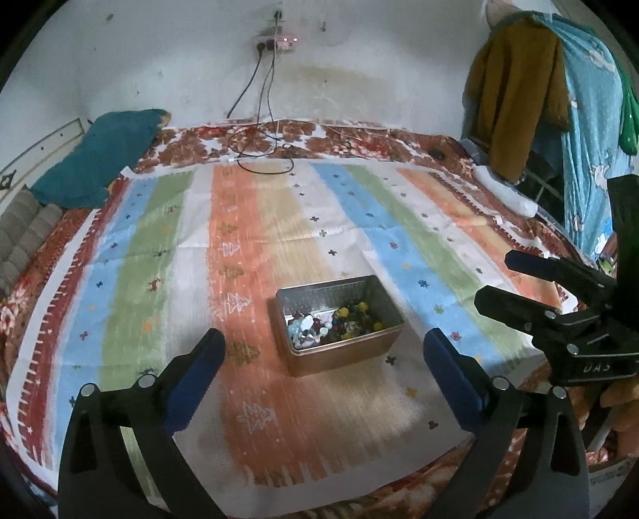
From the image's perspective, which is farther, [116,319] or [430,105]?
[430,105]

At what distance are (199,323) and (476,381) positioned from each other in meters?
0.326

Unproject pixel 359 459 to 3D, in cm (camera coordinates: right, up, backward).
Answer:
(3.8, -20.9, -19.9)

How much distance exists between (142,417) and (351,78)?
49.29 inches

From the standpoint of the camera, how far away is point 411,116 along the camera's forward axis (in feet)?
3.587

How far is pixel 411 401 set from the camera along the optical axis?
25.9 cm

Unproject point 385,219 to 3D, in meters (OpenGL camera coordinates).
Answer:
(0.150, 0.106, -0.579)

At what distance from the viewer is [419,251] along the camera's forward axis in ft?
1.659

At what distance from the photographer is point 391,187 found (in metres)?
0.747

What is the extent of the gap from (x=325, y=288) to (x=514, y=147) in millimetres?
1188

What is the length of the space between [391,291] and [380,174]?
0.560m

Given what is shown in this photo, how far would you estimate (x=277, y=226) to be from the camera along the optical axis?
1.639ft

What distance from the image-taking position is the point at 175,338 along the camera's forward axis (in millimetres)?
275

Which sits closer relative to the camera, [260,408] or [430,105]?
[260,408]

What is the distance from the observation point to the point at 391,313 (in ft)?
1.001

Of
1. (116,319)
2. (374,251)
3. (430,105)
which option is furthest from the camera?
(430,105)

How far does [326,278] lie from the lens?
41.2cm

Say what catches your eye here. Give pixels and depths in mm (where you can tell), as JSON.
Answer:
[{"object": "teal pillow", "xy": [96, 167]}, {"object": "open metal tin", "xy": [383, 339], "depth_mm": 278}, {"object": "striped cloth", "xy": [255, 247], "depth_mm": 440}]
